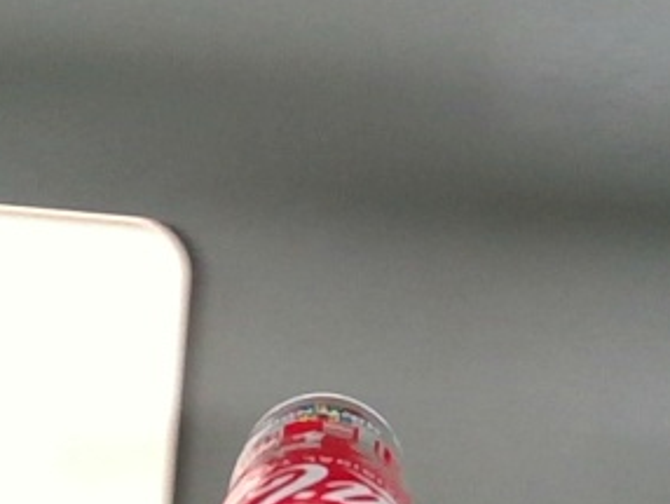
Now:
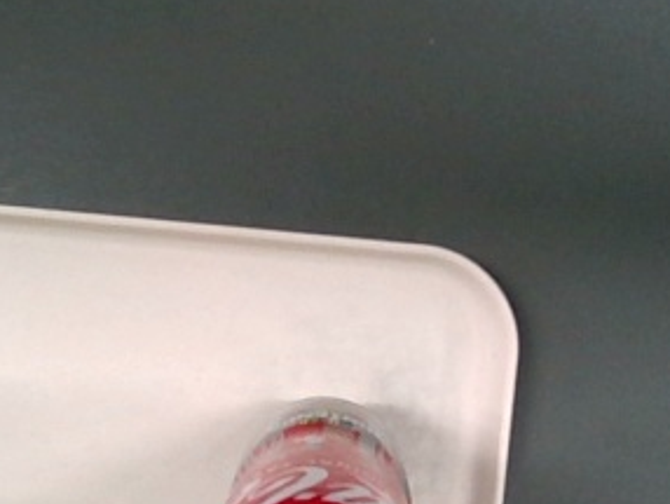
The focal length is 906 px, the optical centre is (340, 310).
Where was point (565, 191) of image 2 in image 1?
[221, 186]
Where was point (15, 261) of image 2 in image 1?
out of view
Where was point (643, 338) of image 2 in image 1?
[266, 271]
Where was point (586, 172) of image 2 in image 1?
[233, 175]
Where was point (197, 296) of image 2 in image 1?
[15, 247]
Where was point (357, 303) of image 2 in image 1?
[103, 251]
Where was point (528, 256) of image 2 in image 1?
[200, 224]
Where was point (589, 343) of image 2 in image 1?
[235, 274]
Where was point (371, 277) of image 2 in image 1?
[111, 236]
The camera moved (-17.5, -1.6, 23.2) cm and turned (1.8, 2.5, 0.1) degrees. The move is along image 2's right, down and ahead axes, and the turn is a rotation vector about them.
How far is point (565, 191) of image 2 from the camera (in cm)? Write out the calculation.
In image 1: (221, 186)
Lens distortion: small
Without the rotation = (221, 186) rotated by (-1.8, -2.5, -0.1) degrees = (181, 214)
Disparity in x = 181 − 565 = -384 px
Pixels from centre = 181 − 340 = -159 px
Depth = (focal length × move right − pixels from centre × move ahead) ÷ disparity = (906 × (-17.5) − (-159) × 23.2) ÷ (-384) = (-15855 − (-3688.8)) ÷ (-384) = -12166.2 ÷ (-384) = 31.7 cm
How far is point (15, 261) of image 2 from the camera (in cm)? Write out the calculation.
In image 1: out of view, so can't triangulate
Depth ≈ 31.6 cm
